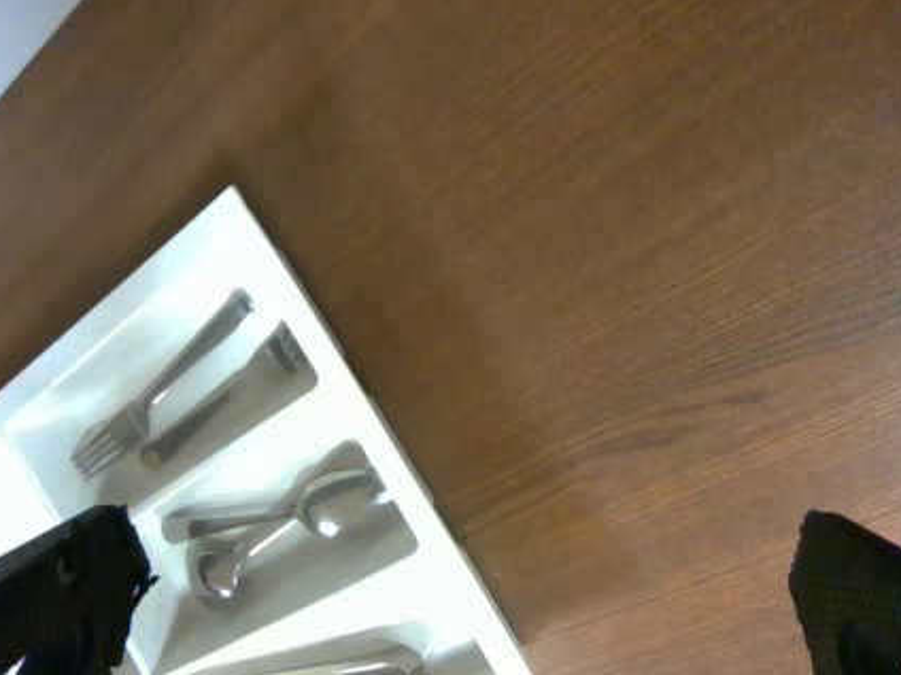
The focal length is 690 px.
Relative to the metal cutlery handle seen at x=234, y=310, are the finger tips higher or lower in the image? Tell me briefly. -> In the image, the finger tips appear lower than the metal cutlery handle seen at x=234, y=310.
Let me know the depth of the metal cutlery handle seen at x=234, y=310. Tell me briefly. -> About 42.9 cm.
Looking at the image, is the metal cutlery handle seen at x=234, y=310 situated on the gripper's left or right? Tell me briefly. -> Left.
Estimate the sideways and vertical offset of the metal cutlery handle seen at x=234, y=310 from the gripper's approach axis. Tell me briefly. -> Go 14.3 cm left and 11.8 cm down.
